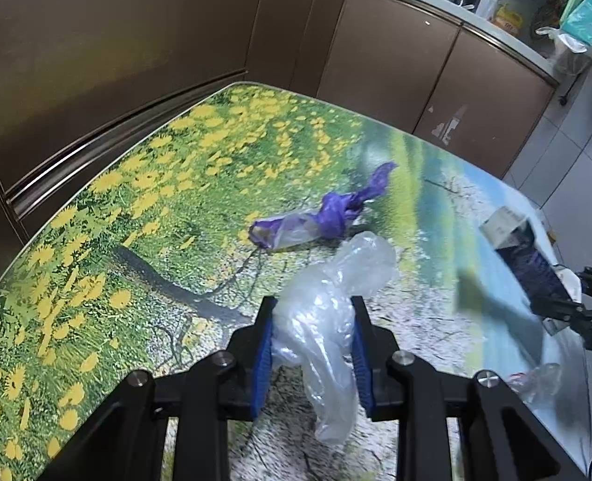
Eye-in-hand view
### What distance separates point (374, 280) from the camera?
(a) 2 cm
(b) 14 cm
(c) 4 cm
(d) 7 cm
b

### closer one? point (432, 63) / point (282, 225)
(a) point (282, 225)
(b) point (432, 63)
a

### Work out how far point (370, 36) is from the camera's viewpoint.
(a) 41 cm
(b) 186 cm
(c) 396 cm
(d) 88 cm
d

